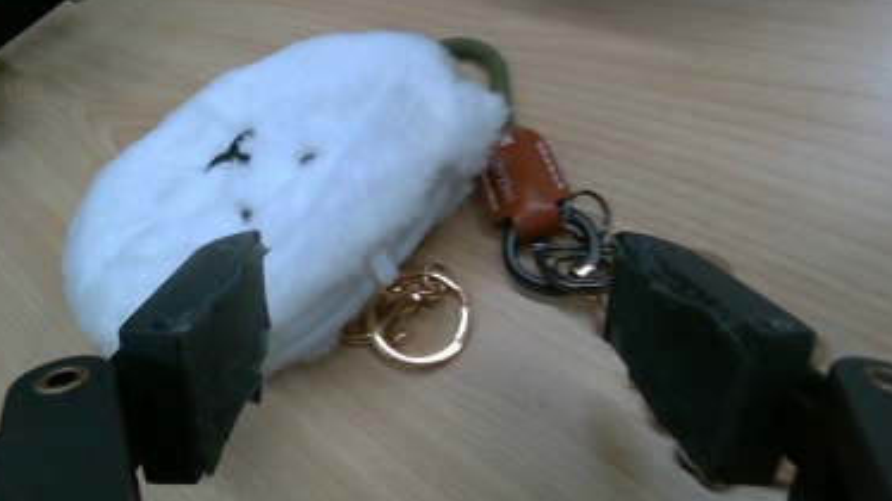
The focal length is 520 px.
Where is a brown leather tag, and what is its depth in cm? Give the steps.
Location: (523, 187)
Endpoints: (485, 201), (558, 172)
Size in the image = √((558 - 485)² + (201 - 172)²) = 79 px
Physical size ≈ 2.4 cm
Distance = focal length · physical size / size in the image = 520 · 2.4 / 79 = 15.8 cm
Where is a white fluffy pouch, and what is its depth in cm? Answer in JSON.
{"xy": [320, 151], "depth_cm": 15.9}
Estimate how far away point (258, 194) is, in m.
0.156
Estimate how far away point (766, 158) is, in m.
0.152
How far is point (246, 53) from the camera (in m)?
0.258
